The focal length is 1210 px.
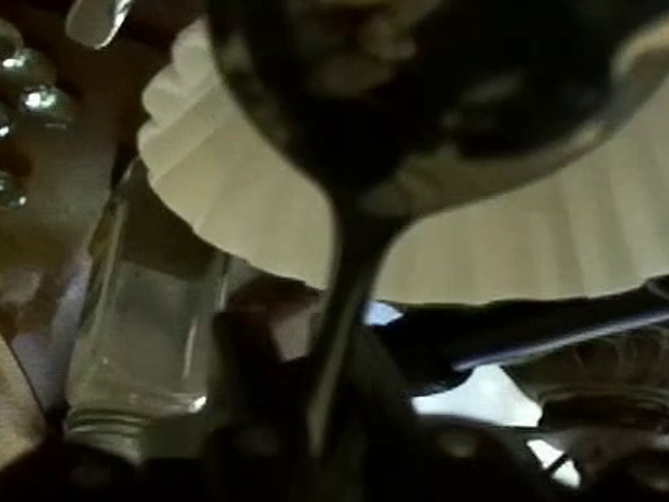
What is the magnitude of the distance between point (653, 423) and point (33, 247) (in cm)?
25.4

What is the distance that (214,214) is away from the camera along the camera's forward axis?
329mm

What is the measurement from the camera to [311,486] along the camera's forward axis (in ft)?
0.404

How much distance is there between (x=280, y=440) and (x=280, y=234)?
21.3 cm

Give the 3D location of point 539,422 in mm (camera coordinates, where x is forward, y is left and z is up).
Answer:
(521, -80, -70)

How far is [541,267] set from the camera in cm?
35.9

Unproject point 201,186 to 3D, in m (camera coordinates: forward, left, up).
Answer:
(0.320, 0.035, 0.017)

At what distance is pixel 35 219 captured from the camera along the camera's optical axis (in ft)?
1.544

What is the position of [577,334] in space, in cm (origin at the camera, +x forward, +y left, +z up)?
(41.0, -7.5, -2.7)

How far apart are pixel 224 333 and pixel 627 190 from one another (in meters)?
0.194

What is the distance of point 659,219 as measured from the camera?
32.8 centimetres

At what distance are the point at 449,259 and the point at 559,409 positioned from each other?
0.545 ft

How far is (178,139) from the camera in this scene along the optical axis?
0.304 meters

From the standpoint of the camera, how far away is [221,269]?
429mm

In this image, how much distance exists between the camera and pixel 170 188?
317 millimetres

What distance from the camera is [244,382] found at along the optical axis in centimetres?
14.7
